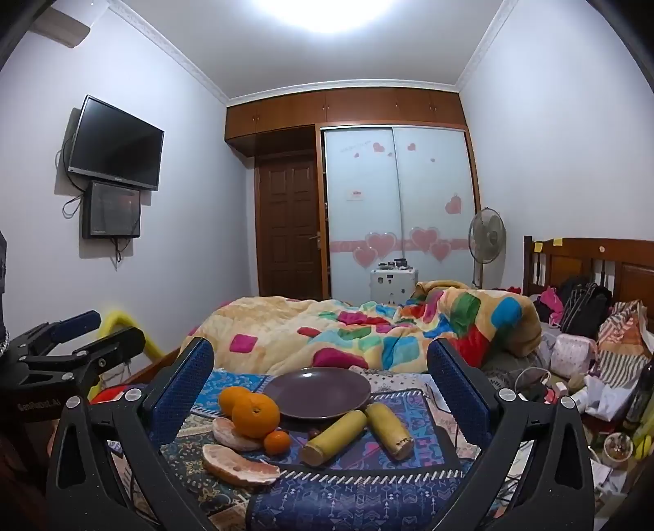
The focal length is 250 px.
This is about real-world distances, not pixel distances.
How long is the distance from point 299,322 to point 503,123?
6.675 ft

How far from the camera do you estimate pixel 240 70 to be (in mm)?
1737

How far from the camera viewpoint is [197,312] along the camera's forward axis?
193.9 cm

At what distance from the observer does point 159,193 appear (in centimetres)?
146.4

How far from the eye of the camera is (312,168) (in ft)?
9.360

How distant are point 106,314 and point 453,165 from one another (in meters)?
2.946

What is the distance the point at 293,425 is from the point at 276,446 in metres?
0.080

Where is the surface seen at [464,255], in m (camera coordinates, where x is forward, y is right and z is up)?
(2.091, 1.350, 0.143)

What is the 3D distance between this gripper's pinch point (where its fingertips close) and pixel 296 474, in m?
0.231

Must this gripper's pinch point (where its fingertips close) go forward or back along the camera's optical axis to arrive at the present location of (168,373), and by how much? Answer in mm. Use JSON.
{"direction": "back", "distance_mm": 50}

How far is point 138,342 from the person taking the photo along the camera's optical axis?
123 millimetres

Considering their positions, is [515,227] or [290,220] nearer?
[515,227]

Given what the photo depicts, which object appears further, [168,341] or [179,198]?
[179,198]

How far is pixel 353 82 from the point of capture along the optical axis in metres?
2.046

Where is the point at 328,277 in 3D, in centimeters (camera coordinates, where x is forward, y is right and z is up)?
(233.9, 8.4, -5.8)

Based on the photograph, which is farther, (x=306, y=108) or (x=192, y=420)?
(x=306, y=108)

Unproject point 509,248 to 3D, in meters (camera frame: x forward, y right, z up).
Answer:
(1.567, 1.489, 0.174)

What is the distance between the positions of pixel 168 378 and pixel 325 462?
0.906ft

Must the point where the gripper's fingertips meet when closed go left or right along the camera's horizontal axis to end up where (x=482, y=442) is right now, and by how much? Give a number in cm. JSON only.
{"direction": "right", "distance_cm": 5.3}

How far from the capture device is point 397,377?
1.513ft

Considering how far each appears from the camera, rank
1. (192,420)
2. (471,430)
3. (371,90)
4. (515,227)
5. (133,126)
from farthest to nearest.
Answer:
(371,90) → (515,227) → (133,126) → (192,420) → (471,430)

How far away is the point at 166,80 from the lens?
126.1 cm

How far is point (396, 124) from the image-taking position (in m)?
2.063

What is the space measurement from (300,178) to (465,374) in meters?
3.049

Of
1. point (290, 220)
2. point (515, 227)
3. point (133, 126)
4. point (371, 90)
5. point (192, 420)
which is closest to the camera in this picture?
point (192, 420)

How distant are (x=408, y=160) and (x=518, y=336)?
1.989 metres

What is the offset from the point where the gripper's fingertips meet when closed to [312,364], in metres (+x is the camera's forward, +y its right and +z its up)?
(0.532, -0.022, -0.219)
